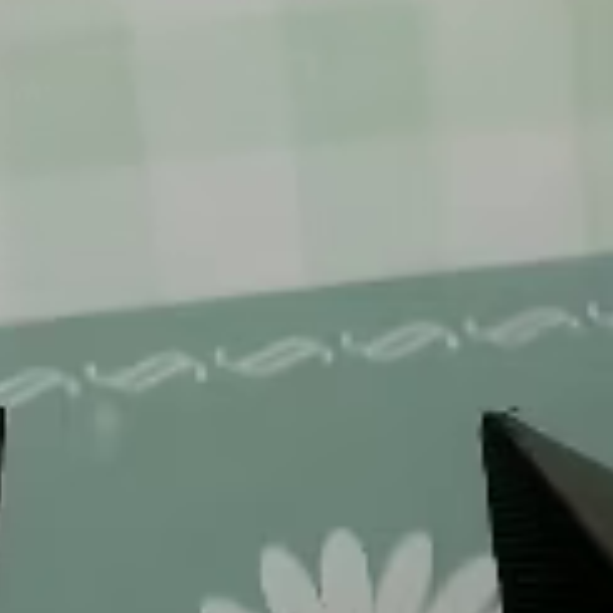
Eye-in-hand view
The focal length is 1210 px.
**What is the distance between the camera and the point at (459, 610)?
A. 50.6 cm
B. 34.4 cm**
B

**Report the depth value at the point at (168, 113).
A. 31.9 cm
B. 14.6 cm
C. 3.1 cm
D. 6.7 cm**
A

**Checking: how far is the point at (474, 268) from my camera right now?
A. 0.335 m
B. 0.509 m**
A

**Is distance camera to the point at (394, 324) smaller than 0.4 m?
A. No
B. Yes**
B

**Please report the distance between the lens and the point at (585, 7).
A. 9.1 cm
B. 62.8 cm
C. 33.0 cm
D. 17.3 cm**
C

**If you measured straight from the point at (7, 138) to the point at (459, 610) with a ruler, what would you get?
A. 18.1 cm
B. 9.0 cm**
A

